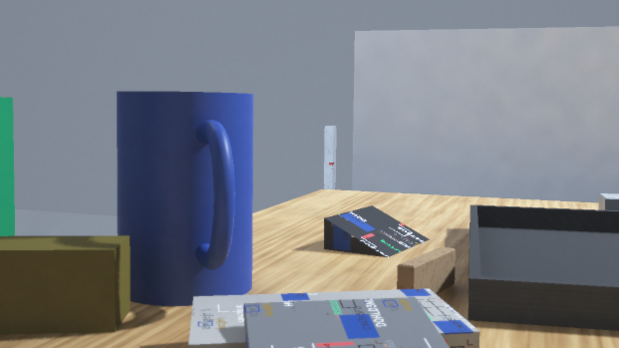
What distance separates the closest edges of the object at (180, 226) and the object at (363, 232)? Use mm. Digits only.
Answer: 98
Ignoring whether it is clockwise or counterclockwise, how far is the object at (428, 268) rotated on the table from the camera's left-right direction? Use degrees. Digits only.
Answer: 56
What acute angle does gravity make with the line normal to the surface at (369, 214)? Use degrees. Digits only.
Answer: 24
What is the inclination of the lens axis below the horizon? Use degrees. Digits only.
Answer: 5
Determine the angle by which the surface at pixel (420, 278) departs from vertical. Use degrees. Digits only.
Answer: 0
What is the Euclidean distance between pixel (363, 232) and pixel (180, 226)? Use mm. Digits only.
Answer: 183
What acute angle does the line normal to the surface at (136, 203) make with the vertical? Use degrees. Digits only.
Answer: 90
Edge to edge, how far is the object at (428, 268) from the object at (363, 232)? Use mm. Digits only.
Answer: 72
